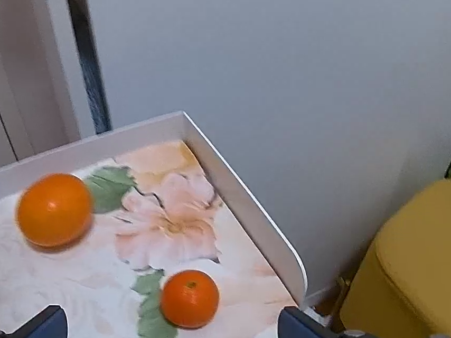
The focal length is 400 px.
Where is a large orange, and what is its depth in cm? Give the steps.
Pixel: (55, 209)
Endpoints: (20, 231), (91, 195)
Size in pixels = √((91 - 20)² + (231 - 195)²) = 80 px
True size ≈ 6.2 cm
Depth = focal length × true size / size in pixels = 400 × 6.2 / 80 = 31.0 cm
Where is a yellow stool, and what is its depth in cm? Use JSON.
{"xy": [450, 274], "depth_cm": 60.6}
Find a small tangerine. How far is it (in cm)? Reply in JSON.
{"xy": [189, 298], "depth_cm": 23.3}
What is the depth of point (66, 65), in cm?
36.1
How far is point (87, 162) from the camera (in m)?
0.354
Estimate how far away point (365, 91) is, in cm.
56.4
